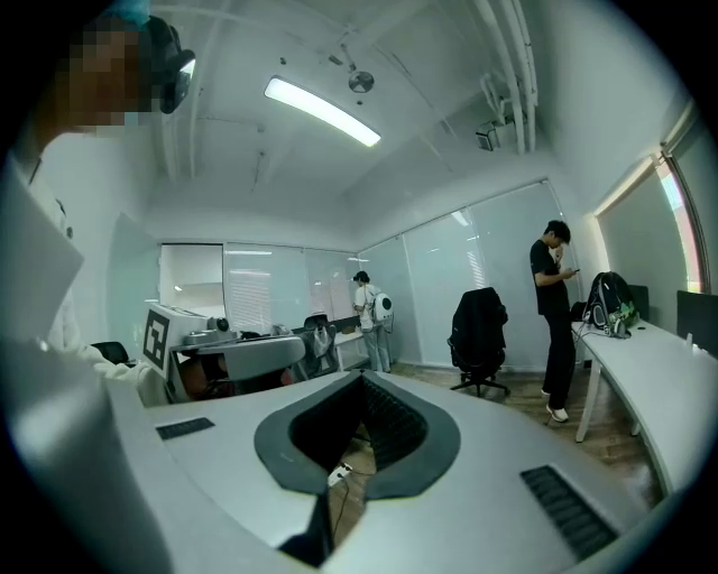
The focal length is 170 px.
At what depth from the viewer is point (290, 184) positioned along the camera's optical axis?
7.801 feet

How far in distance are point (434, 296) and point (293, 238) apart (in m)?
2.32

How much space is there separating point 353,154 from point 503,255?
244.0cm

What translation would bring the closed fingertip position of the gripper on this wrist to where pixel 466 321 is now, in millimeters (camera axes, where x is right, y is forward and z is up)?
(874, 1223, -234)

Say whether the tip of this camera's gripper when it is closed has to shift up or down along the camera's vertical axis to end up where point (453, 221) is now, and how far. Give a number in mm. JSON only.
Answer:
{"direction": "up", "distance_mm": 969}

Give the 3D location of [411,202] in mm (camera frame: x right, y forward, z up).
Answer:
(697, 2413, 1342)

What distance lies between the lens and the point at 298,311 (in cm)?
239.5

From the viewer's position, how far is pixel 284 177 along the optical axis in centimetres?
219.2

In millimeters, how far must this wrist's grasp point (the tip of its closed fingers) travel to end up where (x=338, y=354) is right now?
2325

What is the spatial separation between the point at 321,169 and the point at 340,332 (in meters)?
2.63

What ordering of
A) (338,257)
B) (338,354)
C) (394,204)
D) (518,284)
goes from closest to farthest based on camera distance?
(518,284)
(338,354)
(394,204)
(338,257)

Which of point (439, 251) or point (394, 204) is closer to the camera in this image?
point (439, 251)

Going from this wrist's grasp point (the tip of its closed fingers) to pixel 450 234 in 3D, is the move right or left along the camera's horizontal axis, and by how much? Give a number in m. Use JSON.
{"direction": "right", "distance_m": 1.164}

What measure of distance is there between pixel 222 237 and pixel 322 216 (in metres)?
1.64

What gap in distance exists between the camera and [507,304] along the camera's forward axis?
5.624 feet

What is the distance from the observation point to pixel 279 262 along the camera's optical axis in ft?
7.45

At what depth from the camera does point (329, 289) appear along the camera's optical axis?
2805 mm

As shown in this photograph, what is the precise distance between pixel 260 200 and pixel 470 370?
337.2 centimetres

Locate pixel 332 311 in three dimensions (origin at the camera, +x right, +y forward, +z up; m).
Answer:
(-0.572, 2.806, -0.388)

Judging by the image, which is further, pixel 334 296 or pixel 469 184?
pixel 334 296

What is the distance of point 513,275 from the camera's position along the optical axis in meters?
1.65

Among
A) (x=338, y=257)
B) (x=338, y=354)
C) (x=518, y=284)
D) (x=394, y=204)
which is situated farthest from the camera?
(x=338, y=257)

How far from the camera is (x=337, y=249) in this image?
9.807 feet

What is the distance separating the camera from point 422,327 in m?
2.56

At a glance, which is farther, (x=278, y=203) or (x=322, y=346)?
(x=278, y=203)

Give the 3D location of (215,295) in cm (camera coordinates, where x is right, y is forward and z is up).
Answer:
(-185.3, 166.9, -8.7)

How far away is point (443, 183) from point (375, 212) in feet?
4.15
